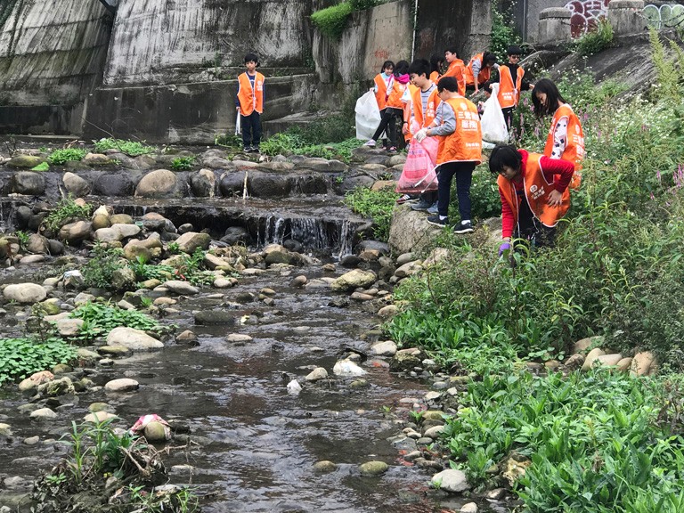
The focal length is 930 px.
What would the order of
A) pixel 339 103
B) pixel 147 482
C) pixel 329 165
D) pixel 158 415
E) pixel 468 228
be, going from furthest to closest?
pixel 339 103 → pixel 329 165 → pixel 468 228 → pixel 158 415 → pixel 147 482

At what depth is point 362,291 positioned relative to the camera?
9.51m

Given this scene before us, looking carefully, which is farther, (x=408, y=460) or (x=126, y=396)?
(x=126, y=396)

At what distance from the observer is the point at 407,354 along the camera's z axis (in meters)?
6.79

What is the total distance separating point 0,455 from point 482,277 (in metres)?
3.71

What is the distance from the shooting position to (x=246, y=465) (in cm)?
496

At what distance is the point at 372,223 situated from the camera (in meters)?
12.0

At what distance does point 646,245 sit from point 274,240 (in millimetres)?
6955

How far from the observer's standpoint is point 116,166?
1529 centimetres

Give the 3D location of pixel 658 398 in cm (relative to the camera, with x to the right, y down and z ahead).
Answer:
(153, 69, 448)

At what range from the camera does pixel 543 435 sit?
14.9ft

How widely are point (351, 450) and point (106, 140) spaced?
13671 millimetres

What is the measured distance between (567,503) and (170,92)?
18502 millimetres

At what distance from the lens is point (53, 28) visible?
25234 millimetres

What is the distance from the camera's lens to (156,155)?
16.3 metres

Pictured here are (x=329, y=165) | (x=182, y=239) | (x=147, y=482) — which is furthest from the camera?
(x=329, y=165)

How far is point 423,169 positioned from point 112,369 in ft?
15.1

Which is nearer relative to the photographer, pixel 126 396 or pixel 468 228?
pixel 126 396

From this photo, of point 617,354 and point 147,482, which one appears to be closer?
point 147,482

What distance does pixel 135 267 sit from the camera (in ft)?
32.9

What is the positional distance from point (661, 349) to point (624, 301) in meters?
0.61

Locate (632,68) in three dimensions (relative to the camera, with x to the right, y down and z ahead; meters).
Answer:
(4.41, -2.86, 14.05)

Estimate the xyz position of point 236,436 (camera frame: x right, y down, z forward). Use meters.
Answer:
(-0.61, 1.05, 5.39)
